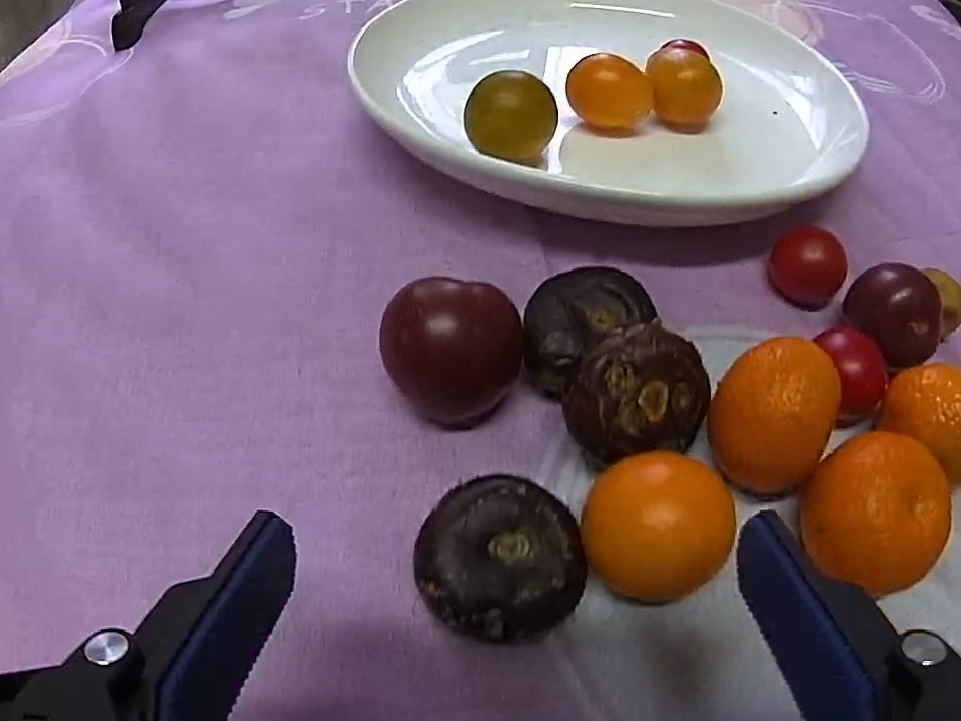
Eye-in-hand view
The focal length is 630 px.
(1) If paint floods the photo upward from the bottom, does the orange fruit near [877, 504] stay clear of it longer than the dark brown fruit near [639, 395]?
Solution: no
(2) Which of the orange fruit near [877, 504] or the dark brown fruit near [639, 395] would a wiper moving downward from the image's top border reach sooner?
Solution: the dark brown fruit
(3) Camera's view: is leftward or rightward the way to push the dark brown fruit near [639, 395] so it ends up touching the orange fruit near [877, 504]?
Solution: rightward
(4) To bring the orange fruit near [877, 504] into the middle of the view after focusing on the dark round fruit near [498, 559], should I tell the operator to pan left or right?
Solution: right
